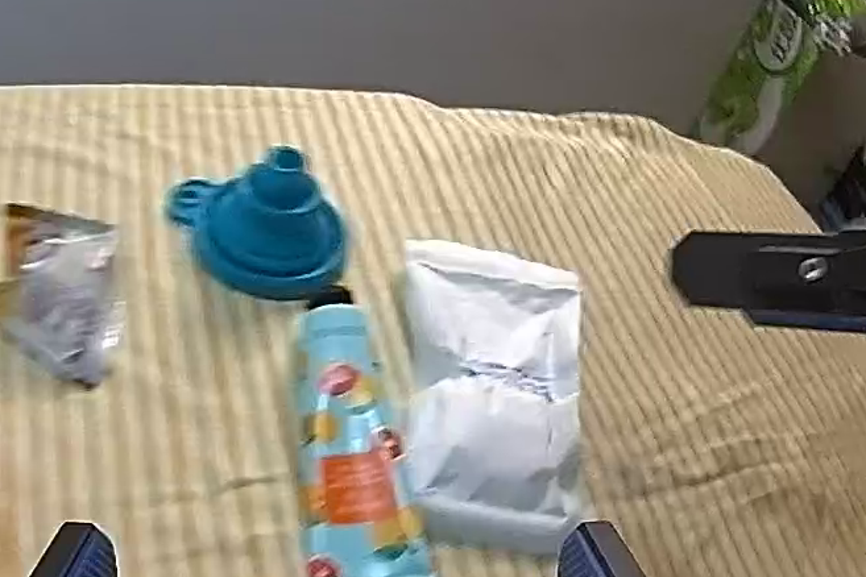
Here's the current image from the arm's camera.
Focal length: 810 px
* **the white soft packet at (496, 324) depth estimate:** 31 centimetres
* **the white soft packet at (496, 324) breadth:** 6 centimetres
